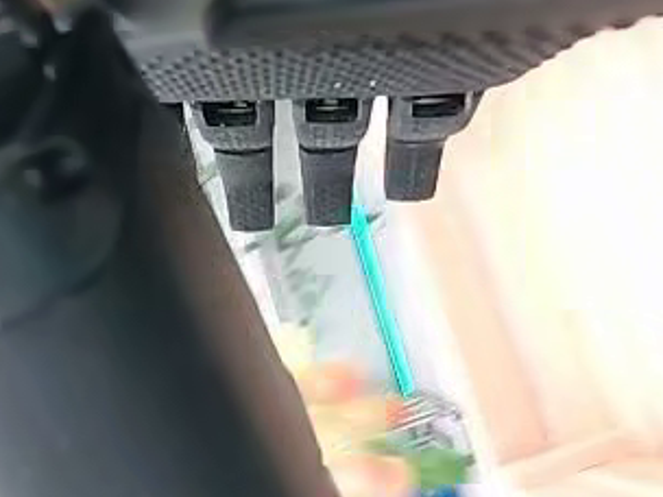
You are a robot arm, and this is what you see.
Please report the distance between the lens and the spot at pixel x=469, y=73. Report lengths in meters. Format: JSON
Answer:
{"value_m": 0.081}
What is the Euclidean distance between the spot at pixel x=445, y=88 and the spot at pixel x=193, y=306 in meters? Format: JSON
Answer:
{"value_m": 0.043}
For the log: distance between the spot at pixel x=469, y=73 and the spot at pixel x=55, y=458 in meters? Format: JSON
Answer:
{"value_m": 0.063}
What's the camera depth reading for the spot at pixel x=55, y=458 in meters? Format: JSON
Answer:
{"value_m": 0.059}
